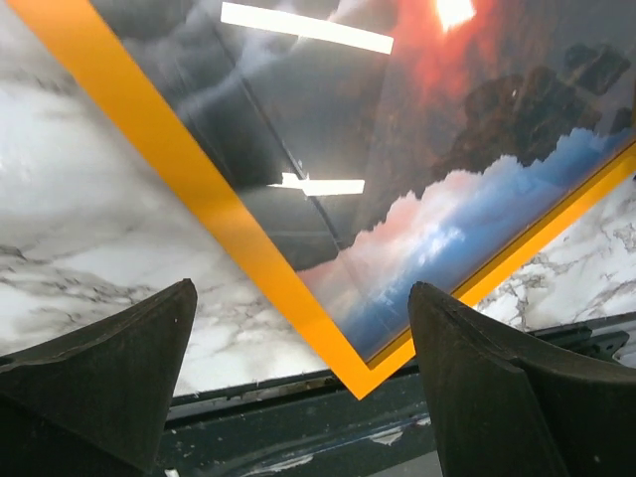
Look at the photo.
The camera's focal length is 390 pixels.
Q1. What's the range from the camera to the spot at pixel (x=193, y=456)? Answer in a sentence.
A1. Looking through the camera, the spot at pixel (x=193, y=456) is about 0.266 meters away.

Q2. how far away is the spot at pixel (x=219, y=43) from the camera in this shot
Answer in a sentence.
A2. By my estimate, the spot at pixel (x=219, y=43) is 0.162 meters from the camera.

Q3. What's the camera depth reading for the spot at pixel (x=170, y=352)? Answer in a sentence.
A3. Looking through the camera, the spot at pixel (x=170, y=352) is about 0.121 meters away.

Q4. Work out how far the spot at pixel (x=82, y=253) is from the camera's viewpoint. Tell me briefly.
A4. The spot at pixel (x=82, y=253) sits 0.177 meters from the camera.

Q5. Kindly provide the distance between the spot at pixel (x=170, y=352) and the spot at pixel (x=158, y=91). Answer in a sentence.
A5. The actual distance between the spot at pixel (x=170, y=352) and the spot at pixel (x=158, y=91) is close to 0.104 meters.

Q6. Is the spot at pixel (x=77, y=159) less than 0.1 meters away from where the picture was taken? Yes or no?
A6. No

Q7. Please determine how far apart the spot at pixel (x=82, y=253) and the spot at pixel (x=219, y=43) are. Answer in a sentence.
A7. In the real scene, the spot at pixel (x=82, y=253) and the spot at pixel (x=219, y=43) are separated by 0.112 meters, point to point.

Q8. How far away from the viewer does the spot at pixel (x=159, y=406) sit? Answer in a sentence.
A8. In this image, the depth of the spot at pixel (x=159, y=406) is roughly 0.113 meters.

